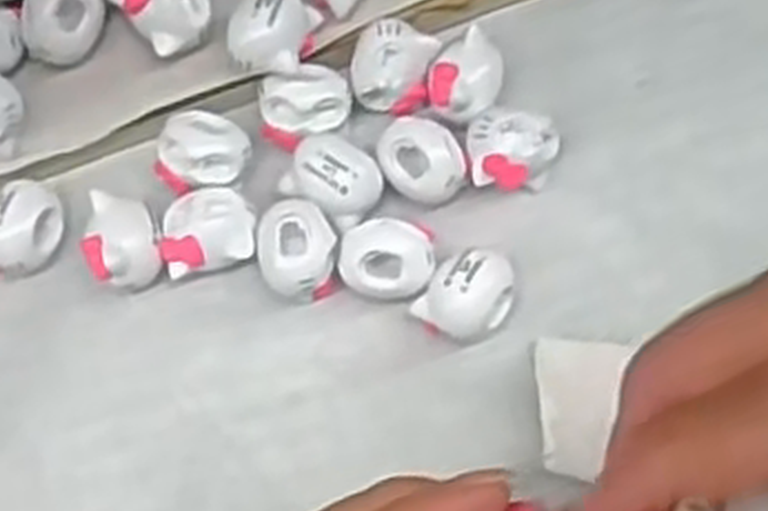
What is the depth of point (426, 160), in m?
0.338
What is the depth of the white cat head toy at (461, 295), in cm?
33.6
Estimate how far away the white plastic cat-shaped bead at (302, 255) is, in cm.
34.0
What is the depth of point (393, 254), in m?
0.334
